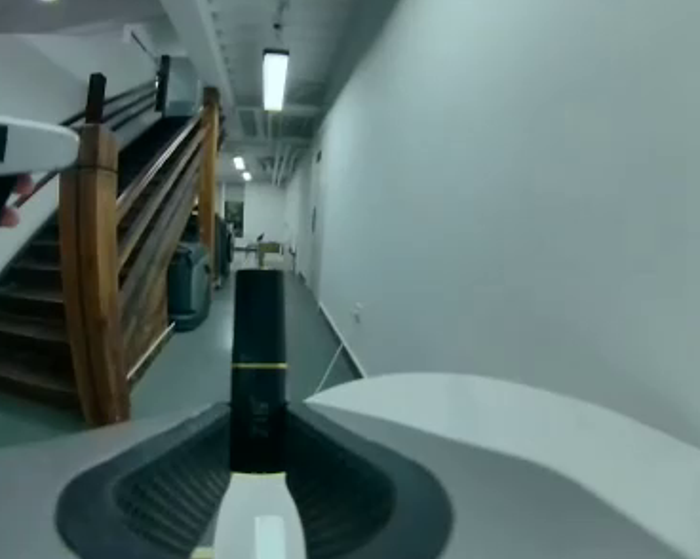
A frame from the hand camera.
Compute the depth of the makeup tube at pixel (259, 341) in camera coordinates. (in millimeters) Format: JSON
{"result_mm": 101}
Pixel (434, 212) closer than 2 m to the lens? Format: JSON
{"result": true}
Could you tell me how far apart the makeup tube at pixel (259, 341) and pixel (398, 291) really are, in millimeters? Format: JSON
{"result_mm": 1295}
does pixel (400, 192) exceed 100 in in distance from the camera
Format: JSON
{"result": false}
